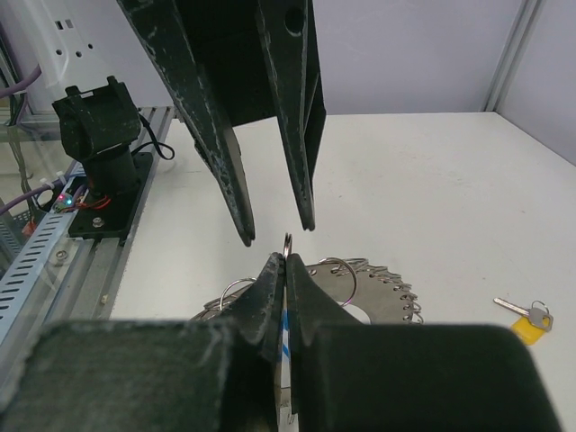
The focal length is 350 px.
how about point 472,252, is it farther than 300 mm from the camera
yes
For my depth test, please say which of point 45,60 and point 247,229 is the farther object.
point 45,60
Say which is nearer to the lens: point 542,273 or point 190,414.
point 190,414
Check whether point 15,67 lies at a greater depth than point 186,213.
yes
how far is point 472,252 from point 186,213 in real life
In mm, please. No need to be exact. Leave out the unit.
363
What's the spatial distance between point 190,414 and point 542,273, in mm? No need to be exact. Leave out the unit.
475
